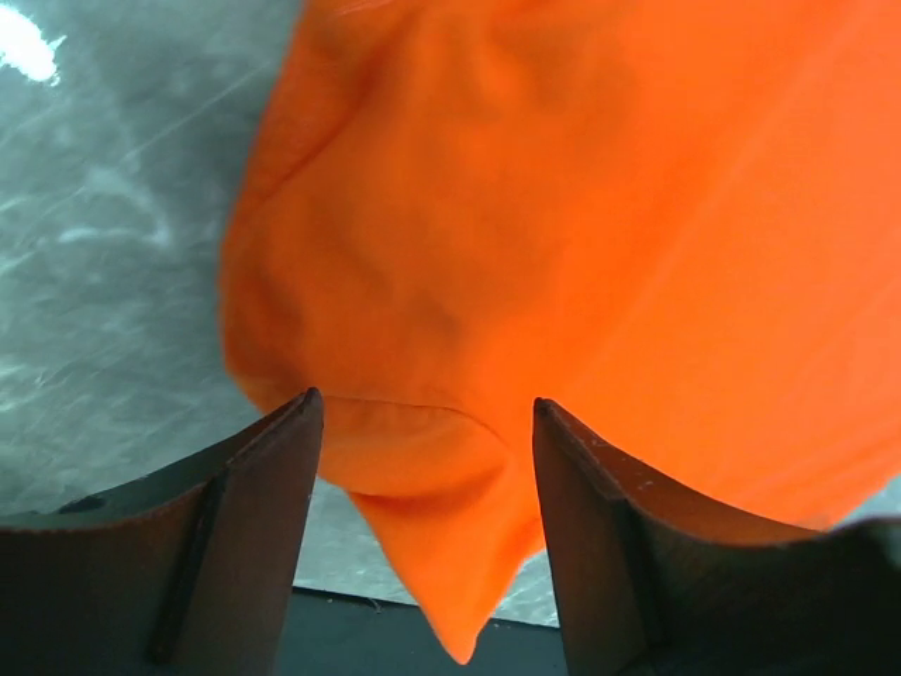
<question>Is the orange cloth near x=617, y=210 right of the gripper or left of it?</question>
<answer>right</answer>
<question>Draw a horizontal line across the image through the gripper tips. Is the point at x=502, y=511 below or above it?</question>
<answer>below</answer>
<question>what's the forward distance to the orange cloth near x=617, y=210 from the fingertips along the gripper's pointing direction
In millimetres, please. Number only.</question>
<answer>74</answer>
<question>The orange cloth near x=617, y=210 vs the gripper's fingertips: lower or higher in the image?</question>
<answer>higher</answer>
